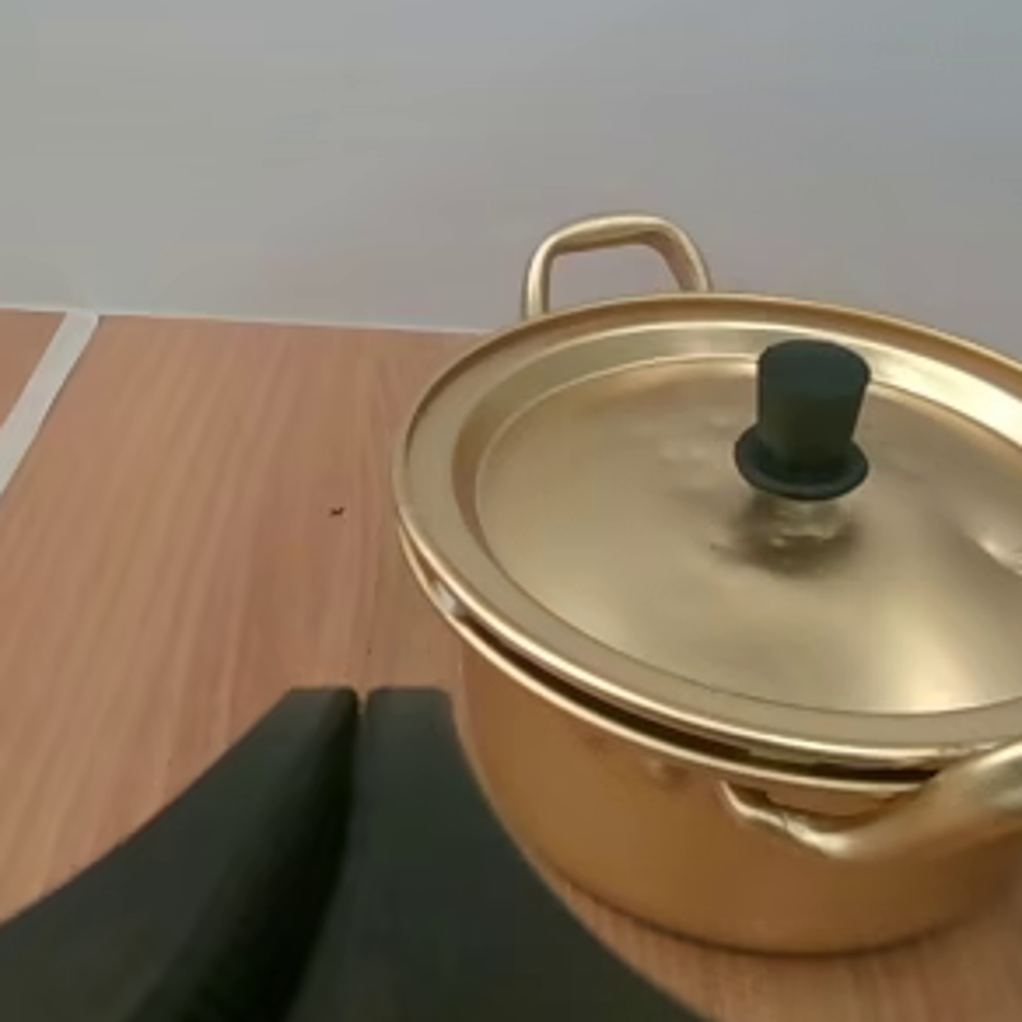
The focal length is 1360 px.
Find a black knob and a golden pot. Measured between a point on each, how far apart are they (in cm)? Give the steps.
Black knob: pixel (803, 456), depth ≈ 27.7 cm
Golden pot: pixel (824, 603), depth ≈ 25.3 cm
Difference across the image ≈ 2.6 cm
Depth difference = 27.7 − 25.3 = 2.4 cm
Distance = √(difference across the image² + depth difference²) = √(2.6² + 2.4²) = 3.5 cm
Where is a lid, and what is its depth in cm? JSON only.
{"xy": [652, 509], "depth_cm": 27.6}
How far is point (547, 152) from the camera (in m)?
0.463
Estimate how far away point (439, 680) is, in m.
0.337
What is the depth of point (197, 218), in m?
0.477
